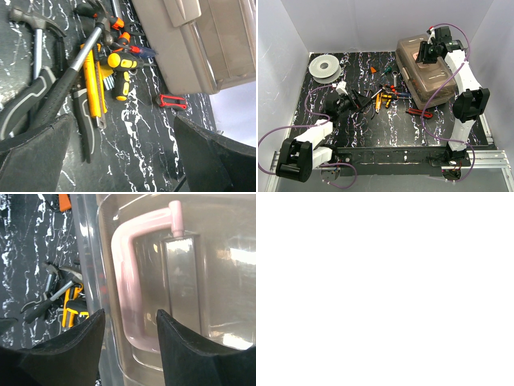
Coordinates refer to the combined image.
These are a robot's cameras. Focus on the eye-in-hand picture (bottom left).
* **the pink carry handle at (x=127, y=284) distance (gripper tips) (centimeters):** 2.8
